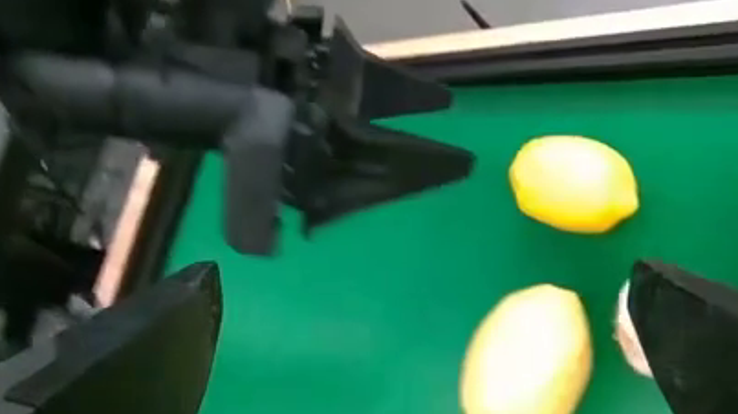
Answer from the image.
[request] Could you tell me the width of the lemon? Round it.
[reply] Roughly 6 centimeters.
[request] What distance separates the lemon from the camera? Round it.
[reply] Roughly 29 centimeters.
